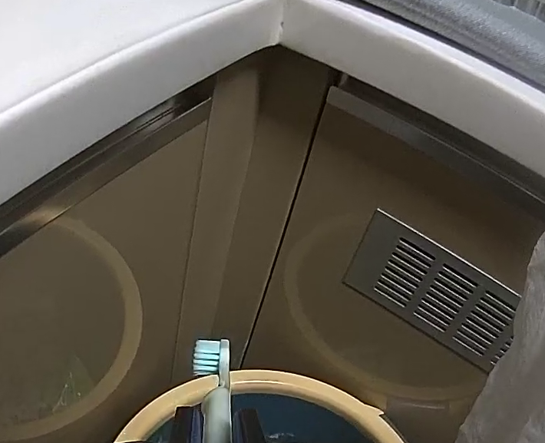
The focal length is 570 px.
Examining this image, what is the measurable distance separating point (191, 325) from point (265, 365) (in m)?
0.102

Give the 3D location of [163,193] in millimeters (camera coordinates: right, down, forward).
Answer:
(-69, -18, 357)

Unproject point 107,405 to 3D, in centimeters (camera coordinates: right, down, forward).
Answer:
(-13.7, 15.3, 44.5)

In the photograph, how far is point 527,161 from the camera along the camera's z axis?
310 millimetres

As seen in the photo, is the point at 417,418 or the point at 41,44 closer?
the point at 41,44

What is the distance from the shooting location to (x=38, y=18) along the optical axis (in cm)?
26.0

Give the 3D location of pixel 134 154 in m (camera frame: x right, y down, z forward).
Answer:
(-0.074, -0.037, 0.303)

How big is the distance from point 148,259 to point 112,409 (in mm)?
162

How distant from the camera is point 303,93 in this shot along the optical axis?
1.306 feet

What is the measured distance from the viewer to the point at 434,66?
1.033 ft

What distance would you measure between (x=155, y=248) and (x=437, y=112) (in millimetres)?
207

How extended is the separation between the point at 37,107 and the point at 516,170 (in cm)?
27.7

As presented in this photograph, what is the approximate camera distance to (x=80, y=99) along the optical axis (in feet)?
0.747

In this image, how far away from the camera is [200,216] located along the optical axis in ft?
1.396

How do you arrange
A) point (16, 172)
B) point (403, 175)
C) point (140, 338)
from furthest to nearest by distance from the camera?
point (140, 338)
point (403, 175)
point (16, 172)

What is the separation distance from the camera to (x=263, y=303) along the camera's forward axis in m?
0.538

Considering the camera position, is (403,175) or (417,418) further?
(417,418)

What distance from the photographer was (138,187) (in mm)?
324

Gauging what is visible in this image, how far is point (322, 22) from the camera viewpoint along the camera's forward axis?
13.30 inches

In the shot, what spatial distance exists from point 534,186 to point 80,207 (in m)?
0.270

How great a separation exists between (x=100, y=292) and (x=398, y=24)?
0.249 m

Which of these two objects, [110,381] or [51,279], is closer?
[51,279]

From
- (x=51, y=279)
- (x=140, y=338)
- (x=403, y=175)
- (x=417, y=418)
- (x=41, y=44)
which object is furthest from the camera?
(x=417, y=418)
